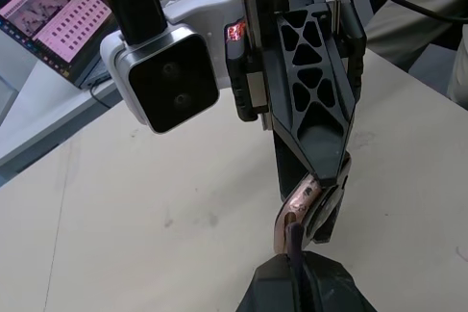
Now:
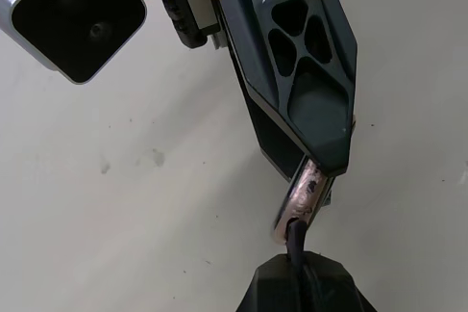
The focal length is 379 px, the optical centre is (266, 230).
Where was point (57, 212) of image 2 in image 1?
[120, 252]
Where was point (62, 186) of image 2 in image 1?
[129, 233]
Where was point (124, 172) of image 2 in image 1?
[182, 228]
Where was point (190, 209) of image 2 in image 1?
[231, 262]
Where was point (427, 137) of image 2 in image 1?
[427, 228]
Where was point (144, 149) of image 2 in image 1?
[202, 212]
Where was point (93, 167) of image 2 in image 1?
[158, 221]
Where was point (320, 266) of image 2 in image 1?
on the gripper
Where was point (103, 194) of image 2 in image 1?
[161, 242]
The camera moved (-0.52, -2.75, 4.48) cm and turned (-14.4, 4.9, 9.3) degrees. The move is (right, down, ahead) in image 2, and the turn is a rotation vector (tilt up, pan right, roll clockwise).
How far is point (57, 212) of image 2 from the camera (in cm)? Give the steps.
In image 1: (120, 252)
Lens distortion: small
With the camera's turn undone = (120, 252) rotated by (14.4, -4.9, -9.3) degrees = (78, 183)
Shift in y = 183 − 212 = -29 px
Pixels from centre = 183 − 230 = -47 px
Depth = (focal length × move down − pixels from centre × move ahead) ÷ shift = (379 × (-2.75) − (-47) × 4.48) ÷ (-29) = (-1042.25 − (-210.56)) ÷ (-29) = -831.69 ÷ (-29) = 28.7 cm
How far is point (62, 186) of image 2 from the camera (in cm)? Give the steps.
In image 1: (129, 233)
Lens distortion: small
With the camera's turn undone = (129, 233) rotated by (14.4, -4.9, -9.3) degrees = (82, 161)
Shift in y = 161 − 186 = -25 px
Pixels from centre = 161 − 230 = -69 px
Depth = (focal length × move down − pixels from centre × move ahead) ÷ shift = (379 × (-2.75) − (-69) × 4.48) ÷ (-25) = (-1042.25 − (-309.12)) ÷ (-25) = -733.13 ÷ (-25) = 29.3 cm
